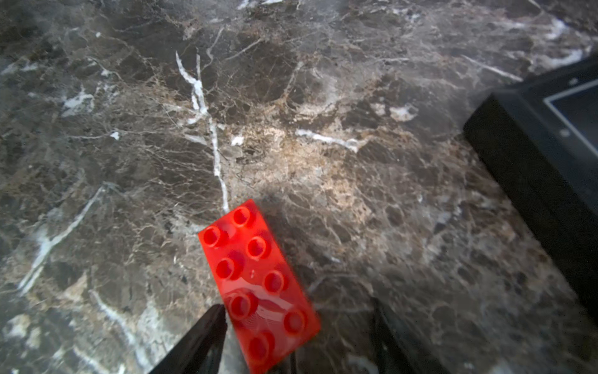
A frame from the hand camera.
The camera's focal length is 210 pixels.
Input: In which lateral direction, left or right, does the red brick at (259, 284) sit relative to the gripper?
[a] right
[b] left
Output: b
